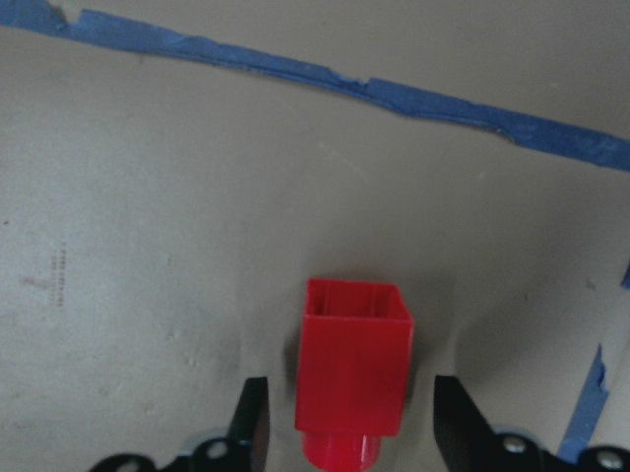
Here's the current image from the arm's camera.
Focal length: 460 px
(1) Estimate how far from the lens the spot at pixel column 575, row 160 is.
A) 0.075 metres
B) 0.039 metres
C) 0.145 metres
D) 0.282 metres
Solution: C
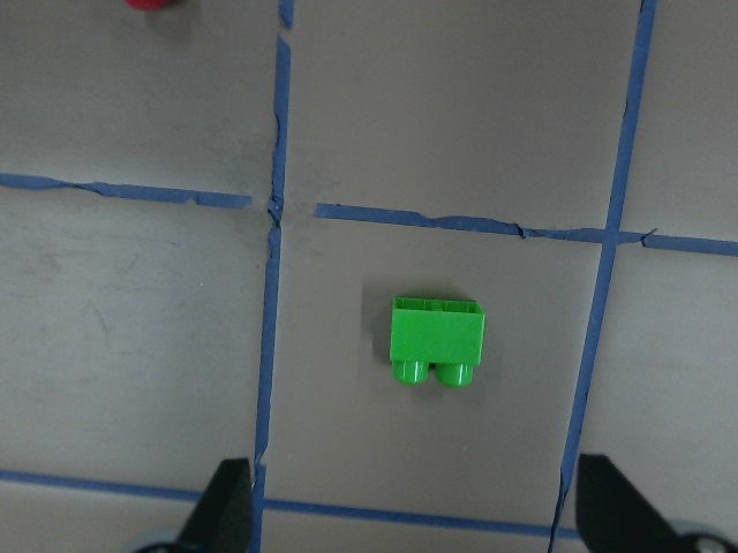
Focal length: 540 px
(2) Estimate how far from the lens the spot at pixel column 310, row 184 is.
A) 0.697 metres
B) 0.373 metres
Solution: B
